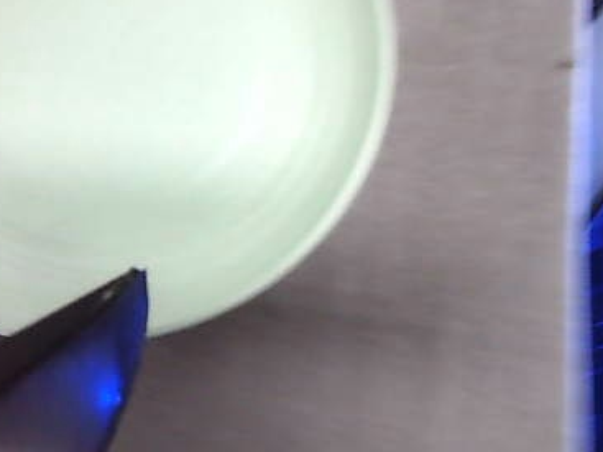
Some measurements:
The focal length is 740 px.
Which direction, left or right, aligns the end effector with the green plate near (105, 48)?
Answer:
left
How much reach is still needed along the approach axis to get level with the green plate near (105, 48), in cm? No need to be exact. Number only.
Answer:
13
